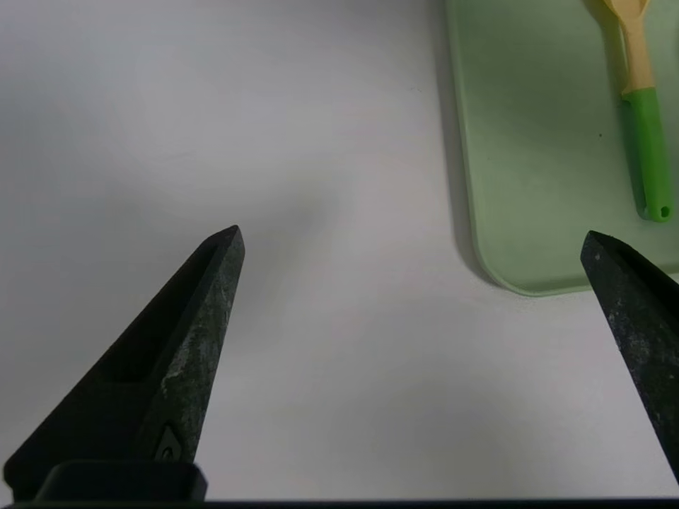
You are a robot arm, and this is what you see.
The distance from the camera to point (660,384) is 8.5 centimeters.
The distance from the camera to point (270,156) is 23.7 centimeters.
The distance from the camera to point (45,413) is 22.4 centimeters.
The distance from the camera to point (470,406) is 24.0 centimeters.
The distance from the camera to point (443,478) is 23.7 centimeters.
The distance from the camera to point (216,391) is 23.0 centimeters.
